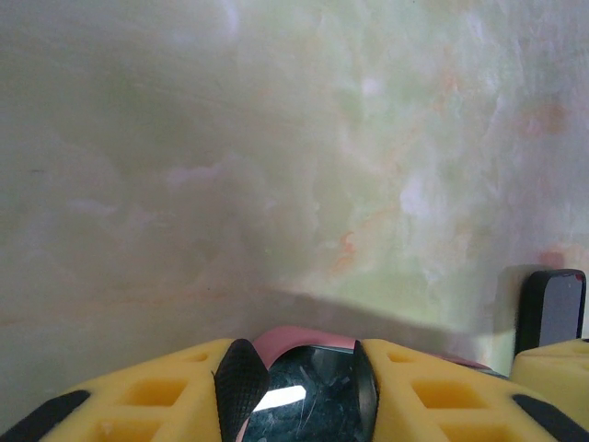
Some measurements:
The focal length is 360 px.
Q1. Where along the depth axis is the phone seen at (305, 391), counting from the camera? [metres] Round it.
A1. 0.10 metres

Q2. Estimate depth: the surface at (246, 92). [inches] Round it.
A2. 4 inches

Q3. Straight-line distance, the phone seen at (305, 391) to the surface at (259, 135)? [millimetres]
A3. 73 millimetres

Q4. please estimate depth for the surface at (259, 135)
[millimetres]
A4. 102 millimetres

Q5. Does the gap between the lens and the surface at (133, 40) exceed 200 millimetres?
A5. No

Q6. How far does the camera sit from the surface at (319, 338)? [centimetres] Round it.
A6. 10 centimetres

